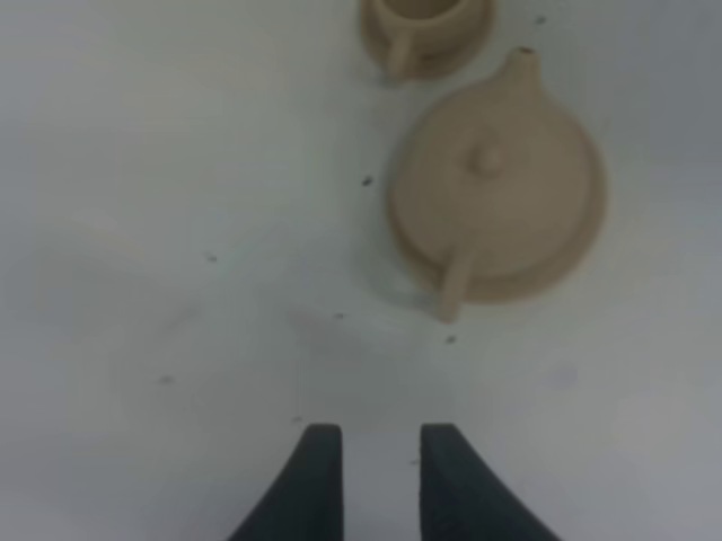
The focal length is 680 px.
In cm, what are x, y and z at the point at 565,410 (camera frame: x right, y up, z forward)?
(10.3, -7.1, 34.3)

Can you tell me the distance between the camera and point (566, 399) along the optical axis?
34.3 cm

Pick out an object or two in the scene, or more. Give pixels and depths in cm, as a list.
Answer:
- teapot [496,192]: 29.9 cm

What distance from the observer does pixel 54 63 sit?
1.355 ft

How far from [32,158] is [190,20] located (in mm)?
127

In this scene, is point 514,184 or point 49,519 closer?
point 514,184

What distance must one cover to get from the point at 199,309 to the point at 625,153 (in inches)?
9.43

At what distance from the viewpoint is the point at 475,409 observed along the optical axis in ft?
1.150

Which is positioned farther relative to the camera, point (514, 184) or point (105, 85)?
point (105, 85)

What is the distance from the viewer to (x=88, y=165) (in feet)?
1.334

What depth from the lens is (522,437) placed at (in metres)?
0.346

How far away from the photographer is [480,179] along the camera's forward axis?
0.298 meters

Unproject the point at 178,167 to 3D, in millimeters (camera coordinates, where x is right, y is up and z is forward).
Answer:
(-103, 58, 393)

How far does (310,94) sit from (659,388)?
234mm

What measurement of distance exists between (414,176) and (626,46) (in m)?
0.128

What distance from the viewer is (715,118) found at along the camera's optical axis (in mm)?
330

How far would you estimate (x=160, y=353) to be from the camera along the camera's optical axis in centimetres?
39.2
